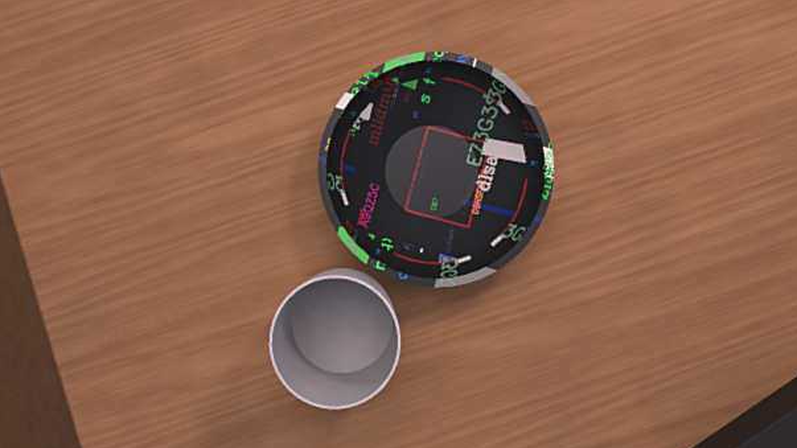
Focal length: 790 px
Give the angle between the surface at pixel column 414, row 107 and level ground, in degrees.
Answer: 37
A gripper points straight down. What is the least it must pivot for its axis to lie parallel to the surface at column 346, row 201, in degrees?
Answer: 40
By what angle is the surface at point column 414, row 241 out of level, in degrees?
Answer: 39
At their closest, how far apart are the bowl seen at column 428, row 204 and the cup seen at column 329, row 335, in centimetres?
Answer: 0.6
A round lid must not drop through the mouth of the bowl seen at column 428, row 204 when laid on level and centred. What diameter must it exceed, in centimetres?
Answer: 11.7
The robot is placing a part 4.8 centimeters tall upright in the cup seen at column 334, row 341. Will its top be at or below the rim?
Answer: yes
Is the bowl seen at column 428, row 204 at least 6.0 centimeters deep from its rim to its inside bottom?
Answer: no
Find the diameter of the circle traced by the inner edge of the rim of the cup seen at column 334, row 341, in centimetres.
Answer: 6.0
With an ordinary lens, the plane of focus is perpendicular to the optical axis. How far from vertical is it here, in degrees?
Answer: 89
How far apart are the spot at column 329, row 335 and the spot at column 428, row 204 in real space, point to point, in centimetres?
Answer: 9.2
